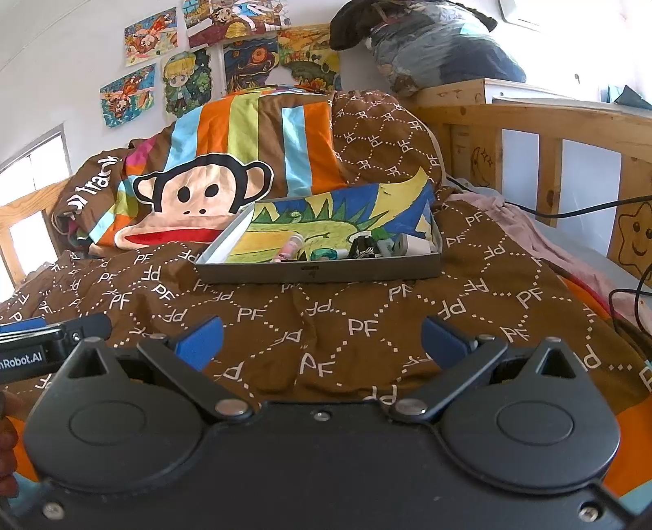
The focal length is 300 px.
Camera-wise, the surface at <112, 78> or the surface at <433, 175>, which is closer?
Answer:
The surface at <433, 175>
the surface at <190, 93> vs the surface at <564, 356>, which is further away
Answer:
The surface at <190, 93>
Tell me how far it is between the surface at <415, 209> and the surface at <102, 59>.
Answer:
295.8 cm
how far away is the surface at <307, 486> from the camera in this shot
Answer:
4.0 cm
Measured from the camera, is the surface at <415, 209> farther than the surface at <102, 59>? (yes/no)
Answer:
No
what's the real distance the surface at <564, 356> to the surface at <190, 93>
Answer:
251.7 cm
